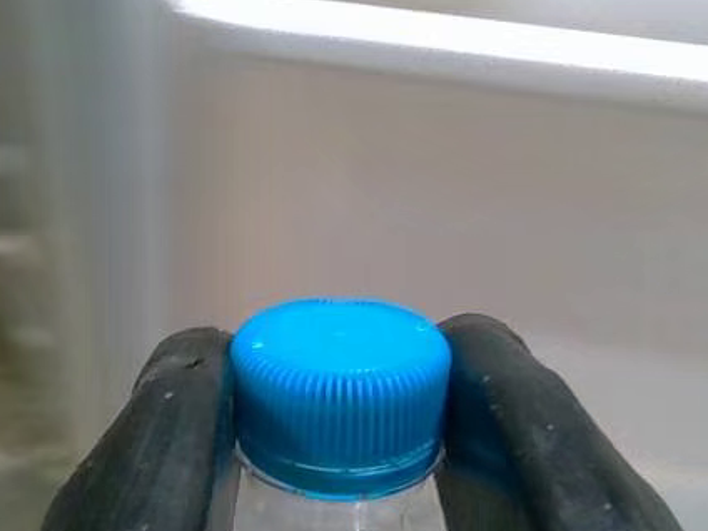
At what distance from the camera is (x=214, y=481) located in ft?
0.213

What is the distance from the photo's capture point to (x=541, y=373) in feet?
0.261

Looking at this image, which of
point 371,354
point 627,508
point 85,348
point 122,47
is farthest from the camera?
point 85,348

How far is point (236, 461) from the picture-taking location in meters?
0.083

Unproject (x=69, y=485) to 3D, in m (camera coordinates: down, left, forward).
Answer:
(0.022, 0.028, 0.063)

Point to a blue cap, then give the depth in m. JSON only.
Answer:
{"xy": [338, 369], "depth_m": 0.080}

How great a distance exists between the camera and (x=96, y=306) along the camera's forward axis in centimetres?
36.0

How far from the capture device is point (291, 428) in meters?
0.080

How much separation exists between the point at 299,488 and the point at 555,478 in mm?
32

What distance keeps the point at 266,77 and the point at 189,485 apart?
15.6cm

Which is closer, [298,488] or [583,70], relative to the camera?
[298,488]

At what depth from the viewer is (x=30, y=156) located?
342mm

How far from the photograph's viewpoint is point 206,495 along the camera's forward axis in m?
0.062

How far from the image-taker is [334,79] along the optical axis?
0.201 metres

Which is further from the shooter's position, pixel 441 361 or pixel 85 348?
pixel 85 348

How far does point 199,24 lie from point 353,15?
42 millimetres

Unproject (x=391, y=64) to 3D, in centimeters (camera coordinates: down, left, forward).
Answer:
(-5.4, -1.0, 18.5)

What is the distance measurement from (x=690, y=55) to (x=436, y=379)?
0.142 m
